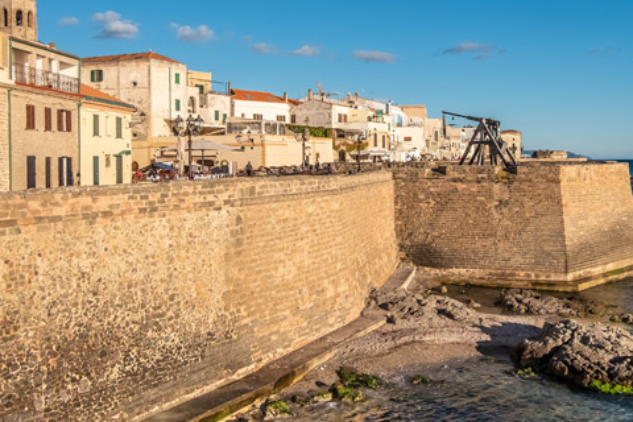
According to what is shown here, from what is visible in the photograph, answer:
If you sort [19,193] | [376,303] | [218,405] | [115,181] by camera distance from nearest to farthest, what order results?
1. [19,193]
2. [218,405]
3. [376,303]
4. [115,181]

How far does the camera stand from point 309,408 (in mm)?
13845

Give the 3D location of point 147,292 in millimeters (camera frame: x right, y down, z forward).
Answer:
(-3040, 1449, 12411)

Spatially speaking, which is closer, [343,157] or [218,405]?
[218,405]

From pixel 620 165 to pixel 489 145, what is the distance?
242 inches

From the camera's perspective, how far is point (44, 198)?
10711 mm

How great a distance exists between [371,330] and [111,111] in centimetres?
1339

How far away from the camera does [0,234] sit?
33.2 ft

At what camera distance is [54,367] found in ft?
35.4

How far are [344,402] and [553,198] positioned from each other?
1622cm

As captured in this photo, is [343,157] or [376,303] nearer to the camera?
[376,303]

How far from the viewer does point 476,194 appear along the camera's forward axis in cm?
2781

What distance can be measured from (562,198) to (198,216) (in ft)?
59.5

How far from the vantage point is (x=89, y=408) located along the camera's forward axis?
11259mm

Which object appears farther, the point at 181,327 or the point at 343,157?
the point at 343,157

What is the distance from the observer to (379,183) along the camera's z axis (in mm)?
24977

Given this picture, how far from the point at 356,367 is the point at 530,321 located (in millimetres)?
7310

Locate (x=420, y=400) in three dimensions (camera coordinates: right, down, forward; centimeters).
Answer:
(221, 400, 1459)

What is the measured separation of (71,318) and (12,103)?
10.3m

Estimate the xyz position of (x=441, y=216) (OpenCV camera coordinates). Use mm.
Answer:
(5190, 232, 28130)

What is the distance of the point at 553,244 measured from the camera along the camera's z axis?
26888mm

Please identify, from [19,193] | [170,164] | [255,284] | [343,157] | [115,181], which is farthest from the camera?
[343,157]

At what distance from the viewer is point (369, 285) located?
22199mm
